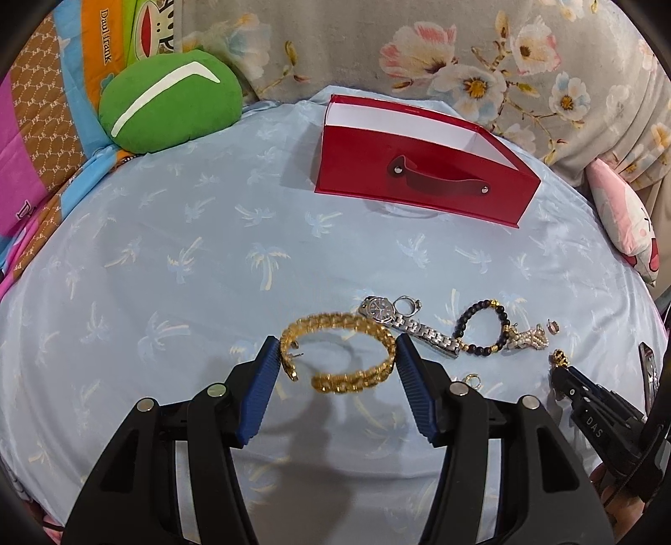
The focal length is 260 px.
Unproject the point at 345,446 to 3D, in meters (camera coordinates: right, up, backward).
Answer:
(0.006, -0.112, -0.138)

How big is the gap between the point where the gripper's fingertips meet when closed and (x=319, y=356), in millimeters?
57

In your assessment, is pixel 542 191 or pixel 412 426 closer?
pixel 412 426

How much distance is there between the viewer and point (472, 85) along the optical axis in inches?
18.27

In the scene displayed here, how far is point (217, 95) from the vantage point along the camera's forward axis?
44.1 centimetres

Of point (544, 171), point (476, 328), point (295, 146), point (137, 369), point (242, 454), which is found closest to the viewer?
point (242, 454)

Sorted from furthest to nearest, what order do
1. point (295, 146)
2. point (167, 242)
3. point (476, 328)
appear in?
point (295, 146) > point (167, 242) > point (476, 328)

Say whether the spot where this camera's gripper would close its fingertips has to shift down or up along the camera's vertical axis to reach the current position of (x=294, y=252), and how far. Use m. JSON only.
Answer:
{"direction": "up", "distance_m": 0.054}

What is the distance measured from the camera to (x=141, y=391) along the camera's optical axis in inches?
5.38

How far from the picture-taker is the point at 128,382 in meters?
0.138

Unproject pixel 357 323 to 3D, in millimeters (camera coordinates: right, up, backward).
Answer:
(12, -28, -136)

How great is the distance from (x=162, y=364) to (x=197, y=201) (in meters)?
0.216

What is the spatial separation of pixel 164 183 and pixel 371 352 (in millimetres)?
378

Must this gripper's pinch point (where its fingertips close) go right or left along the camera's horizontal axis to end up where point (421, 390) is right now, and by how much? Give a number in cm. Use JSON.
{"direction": "right", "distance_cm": 3.0}

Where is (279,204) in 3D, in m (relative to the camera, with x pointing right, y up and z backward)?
(-0.068, 0.082, -0.299)

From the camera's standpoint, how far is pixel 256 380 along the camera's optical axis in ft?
0.267

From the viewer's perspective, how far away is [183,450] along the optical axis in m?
0.119

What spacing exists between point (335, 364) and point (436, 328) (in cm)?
9.2

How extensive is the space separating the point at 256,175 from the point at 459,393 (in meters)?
0.360

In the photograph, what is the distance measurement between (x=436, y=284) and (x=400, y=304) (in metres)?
0.049

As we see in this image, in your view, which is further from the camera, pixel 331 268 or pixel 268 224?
pixel 268 224

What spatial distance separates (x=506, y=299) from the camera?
0.235 m

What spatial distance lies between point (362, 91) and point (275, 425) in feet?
2.277

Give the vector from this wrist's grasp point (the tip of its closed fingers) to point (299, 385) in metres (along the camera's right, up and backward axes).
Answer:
(-0.025, -0.043, -0.034)

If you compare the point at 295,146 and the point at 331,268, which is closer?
the point at 331,268

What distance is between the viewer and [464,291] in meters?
0.236

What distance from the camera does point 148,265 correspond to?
8.45 inches
